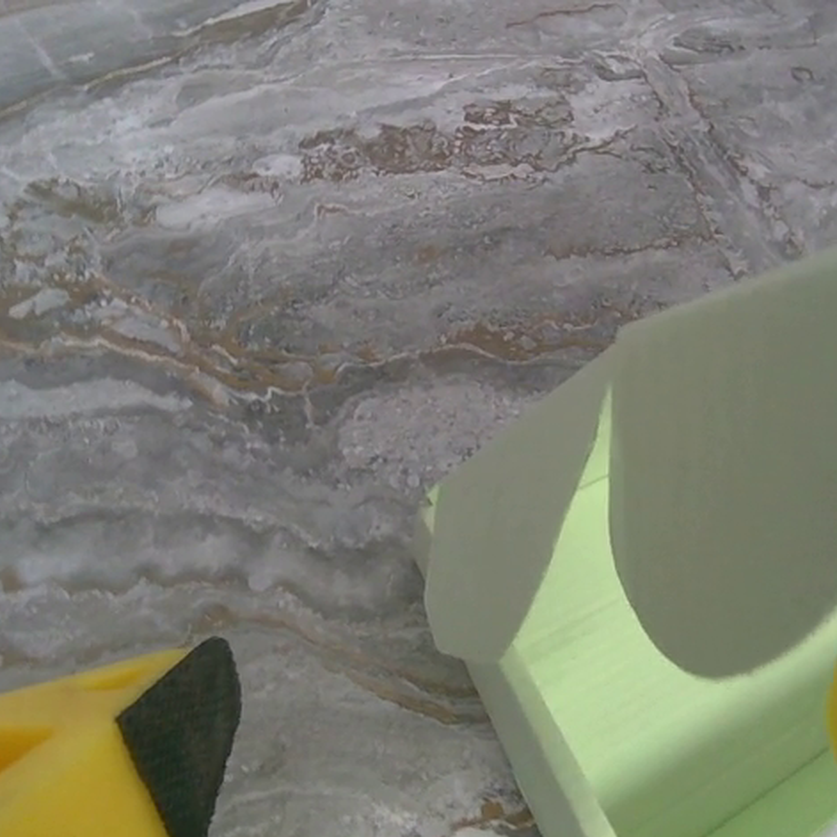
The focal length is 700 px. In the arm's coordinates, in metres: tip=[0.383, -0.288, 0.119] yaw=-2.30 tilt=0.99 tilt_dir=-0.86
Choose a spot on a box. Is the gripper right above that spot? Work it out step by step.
Box: pixel (720, 713)
Spot straight below the gripper: (449, 759)
Error right in the image ≈ 0.076 m
Error up in the image ≈ 0.013 m
Image right, in the arm's axes = (cos(yaw), sin(yaw)) = (cos(-2.30), sin(-2.30)) = (-0.666, -0.746)
Image up, in the arm's axes = (-sin(yaw), cos(yaw)) = (0.746, -0.666)
Move = error right × image right + error up × image up = 0.076 × (-0.666, -0.746) + 0.013 × (0.746, -0.666) = (-0.041, -0.065) m
New position = tip + move = (0.383, -0.288) + (-0.041, -0.065) = (0.342, -0.353) m
Length of the move = √((-0.041)² + (-0.065)²) = 0.077 m
Lined up (within 0.02 m)? 0.077 ≥ 0.02, so no
